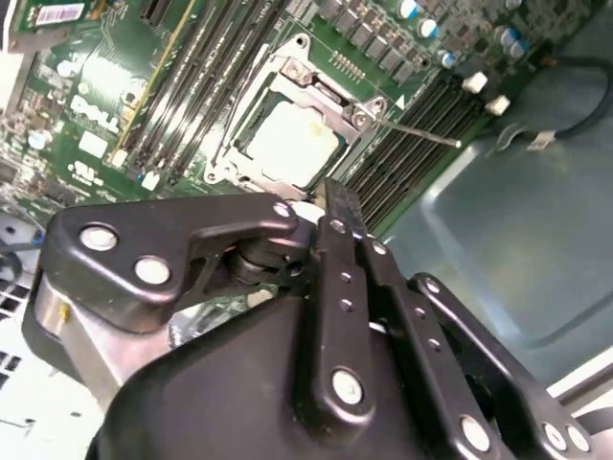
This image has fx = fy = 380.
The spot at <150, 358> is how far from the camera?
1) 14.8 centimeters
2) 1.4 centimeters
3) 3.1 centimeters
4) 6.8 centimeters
4
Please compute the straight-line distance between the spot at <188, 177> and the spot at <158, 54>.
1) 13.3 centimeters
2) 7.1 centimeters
2
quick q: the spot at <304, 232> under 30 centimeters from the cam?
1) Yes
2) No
1
